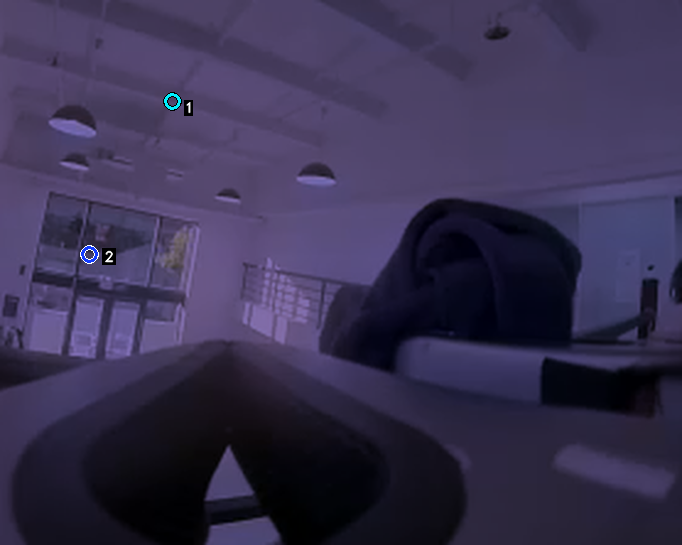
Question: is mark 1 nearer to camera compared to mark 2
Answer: Yep.

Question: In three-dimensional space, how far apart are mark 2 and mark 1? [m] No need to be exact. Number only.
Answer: 3.6

